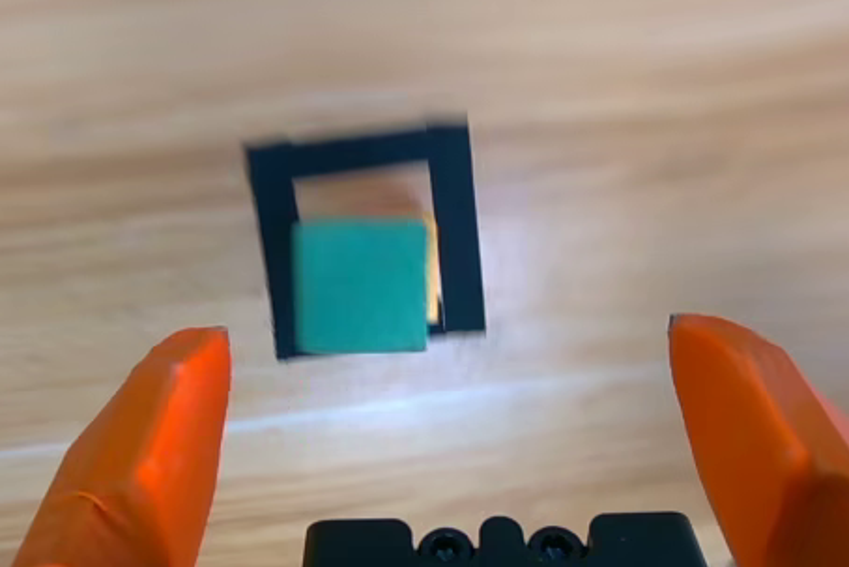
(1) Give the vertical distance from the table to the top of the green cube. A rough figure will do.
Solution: It reaches 60 millimeters.
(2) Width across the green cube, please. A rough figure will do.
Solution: Somewhere near 51 millimeters.
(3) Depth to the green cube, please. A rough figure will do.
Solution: I'd say 290 millimeters.
